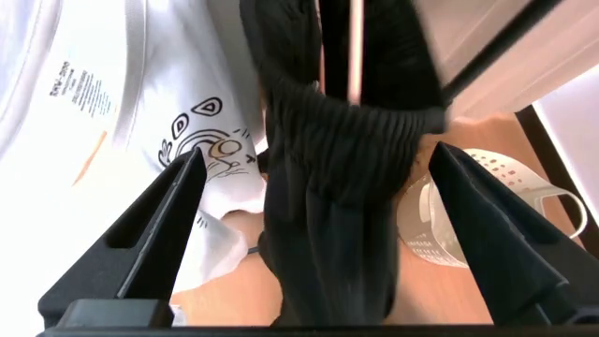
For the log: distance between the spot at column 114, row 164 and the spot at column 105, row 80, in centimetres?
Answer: They're about 5.9 cm apart.
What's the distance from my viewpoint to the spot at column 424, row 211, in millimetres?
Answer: The spot at column 424, row 211 sits about 900 mm away.
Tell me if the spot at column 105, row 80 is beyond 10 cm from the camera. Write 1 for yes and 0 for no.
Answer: 1
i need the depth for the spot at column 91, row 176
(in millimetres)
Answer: I'd estimate 195 mm.
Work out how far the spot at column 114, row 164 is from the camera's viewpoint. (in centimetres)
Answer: 21.3 cm.
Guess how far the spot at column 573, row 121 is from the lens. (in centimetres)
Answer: Somewhere near 106.3 cm.
